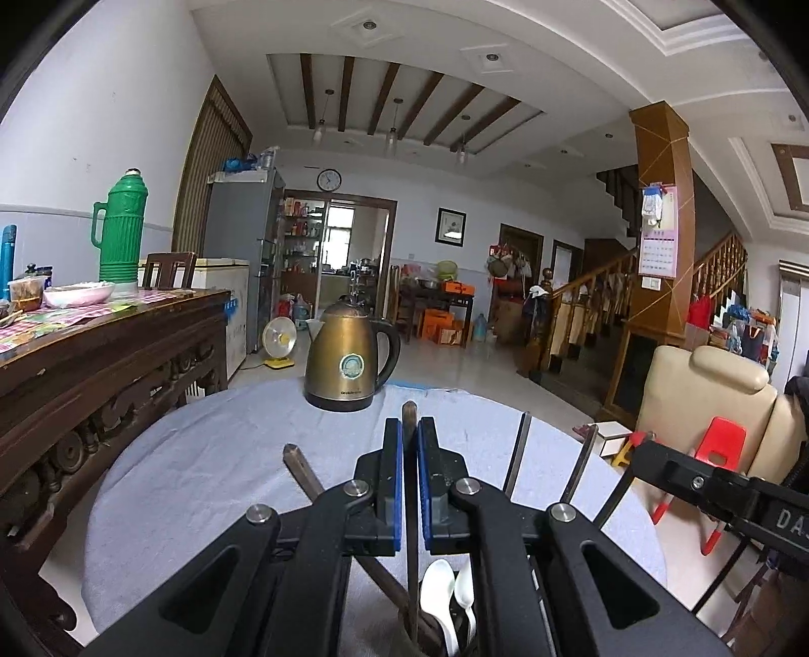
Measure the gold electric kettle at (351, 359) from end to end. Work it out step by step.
Physical size: about 22.2 cm
Edge pixels: (350, 410), (354, 305)
Size in pixels = sqrt((354 - 350)^2 + (410 - 305)^2) = 105 px
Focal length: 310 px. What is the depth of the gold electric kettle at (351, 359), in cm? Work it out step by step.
Depth = focal length * physical size / size in pixels = 310 * 22.2 / 105 = 65.5 cm
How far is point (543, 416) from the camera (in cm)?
225.0
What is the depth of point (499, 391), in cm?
274.0
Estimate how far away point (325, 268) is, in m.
4.791
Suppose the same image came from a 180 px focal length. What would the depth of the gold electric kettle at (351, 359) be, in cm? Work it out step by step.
Depth = focal length * physical size / size in pixels = 180 * 22.2 / 105 = 38.1 cm
